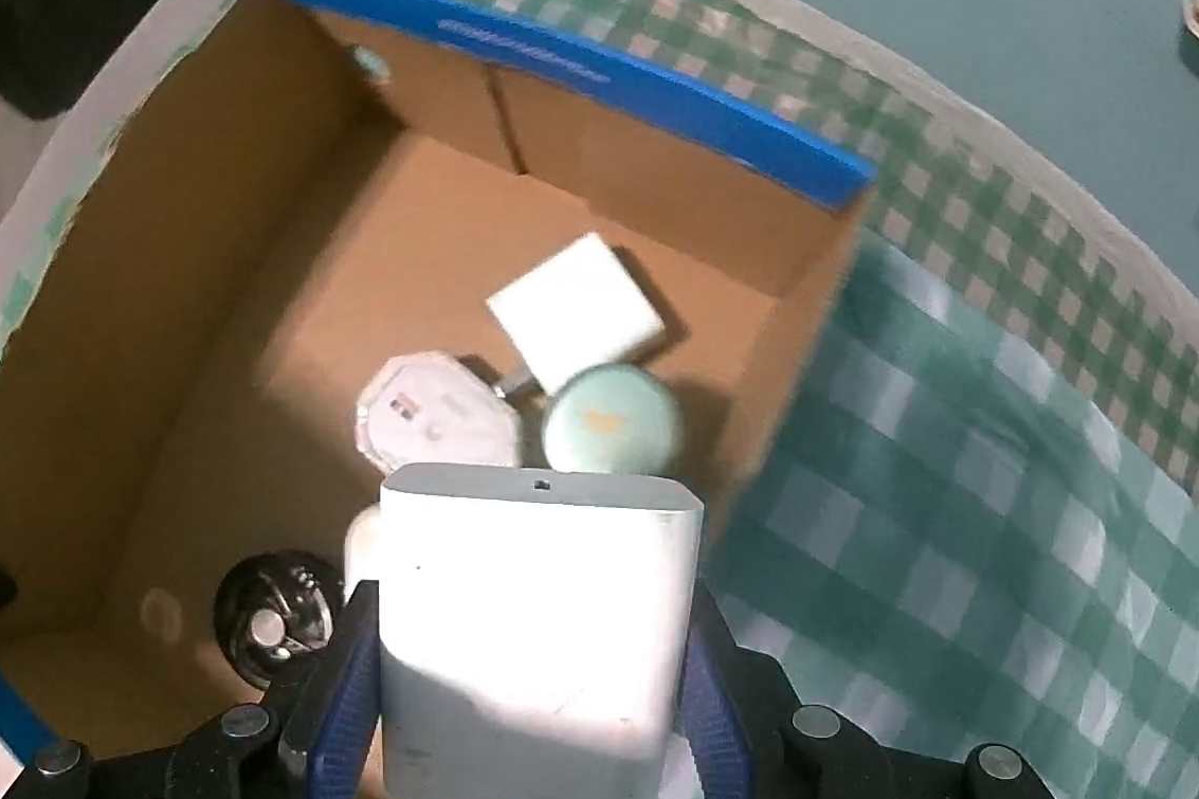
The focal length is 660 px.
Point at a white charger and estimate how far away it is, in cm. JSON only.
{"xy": [536, 596], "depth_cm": 9.8}
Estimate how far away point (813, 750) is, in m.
0.07
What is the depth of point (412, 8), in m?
0.18
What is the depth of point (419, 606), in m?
0.10
